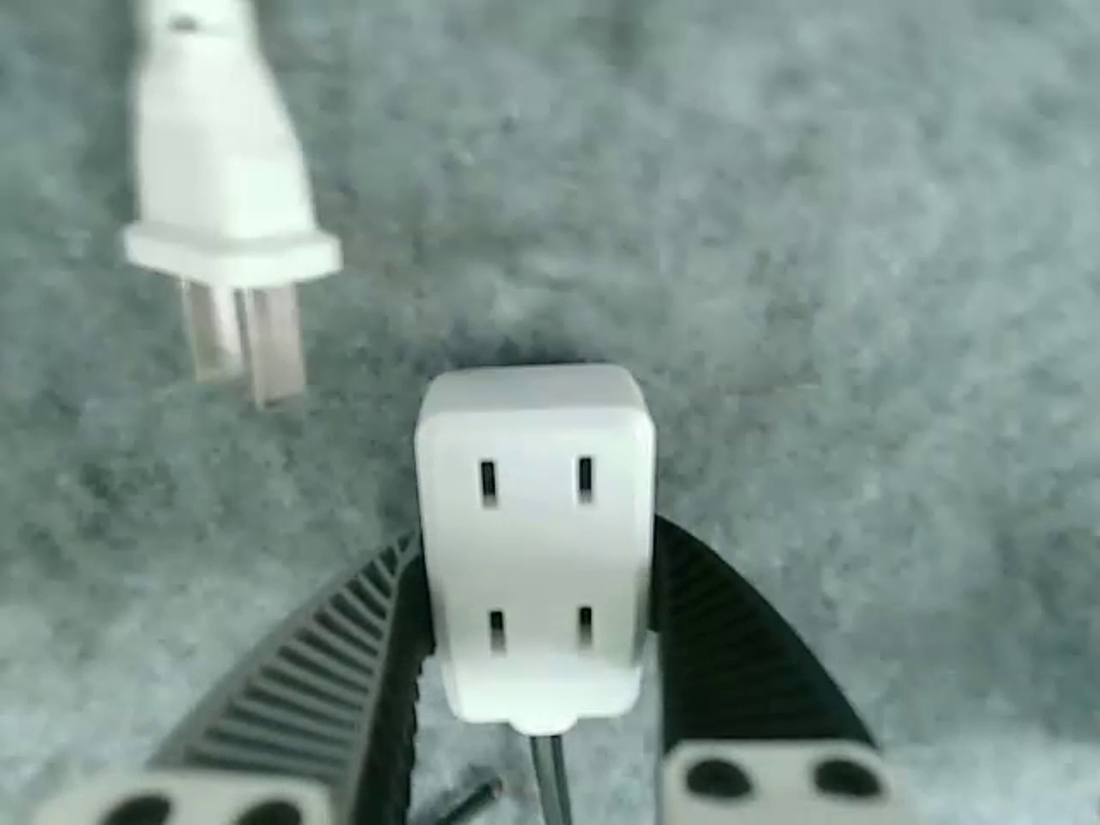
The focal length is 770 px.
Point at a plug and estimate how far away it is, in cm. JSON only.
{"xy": [537, 459], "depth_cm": 9.8}
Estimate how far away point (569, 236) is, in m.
0.109
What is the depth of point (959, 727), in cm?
17.0
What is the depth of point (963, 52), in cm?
10.8
